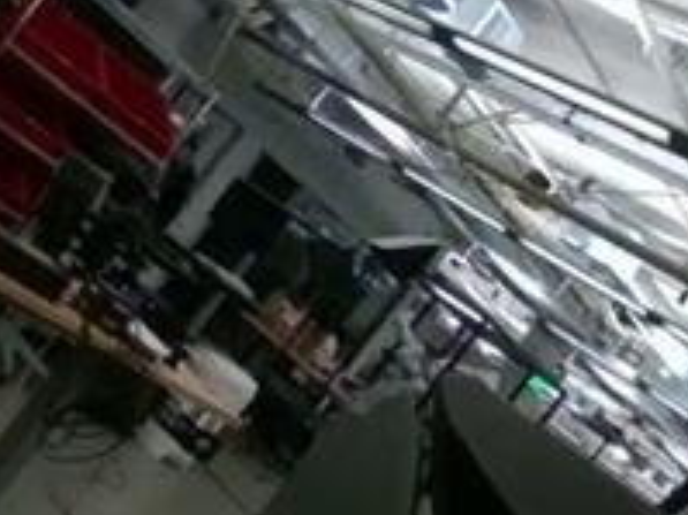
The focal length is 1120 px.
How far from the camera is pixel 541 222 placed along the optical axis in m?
5.18

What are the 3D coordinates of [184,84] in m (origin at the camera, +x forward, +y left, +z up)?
(4.992, 0.727, 0.786)

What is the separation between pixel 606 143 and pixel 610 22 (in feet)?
1.72

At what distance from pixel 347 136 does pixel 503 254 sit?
2.987 ft

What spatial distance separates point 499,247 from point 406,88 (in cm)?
87.8

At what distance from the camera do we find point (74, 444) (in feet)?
13.20

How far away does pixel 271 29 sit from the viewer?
5.17m

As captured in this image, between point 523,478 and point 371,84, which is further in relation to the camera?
point 371,84

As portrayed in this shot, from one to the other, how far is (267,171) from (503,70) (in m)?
1.14

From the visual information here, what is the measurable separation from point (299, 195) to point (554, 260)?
121.8 cm

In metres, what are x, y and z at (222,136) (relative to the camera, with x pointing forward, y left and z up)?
(4.974, 0.551, 0.547)

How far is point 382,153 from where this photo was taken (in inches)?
206.16

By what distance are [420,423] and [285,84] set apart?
201.76 inches

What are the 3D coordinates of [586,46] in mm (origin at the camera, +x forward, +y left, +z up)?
(5087, -1099, 966)

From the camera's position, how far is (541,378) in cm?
504.7

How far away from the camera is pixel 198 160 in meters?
4.89

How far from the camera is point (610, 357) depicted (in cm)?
509.5

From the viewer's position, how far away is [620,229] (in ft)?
16.69

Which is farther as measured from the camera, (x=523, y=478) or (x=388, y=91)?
(x=388, y=91)

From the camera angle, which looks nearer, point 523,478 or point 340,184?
point 523,478

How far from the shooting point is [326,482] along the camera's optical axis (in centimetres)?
8.0
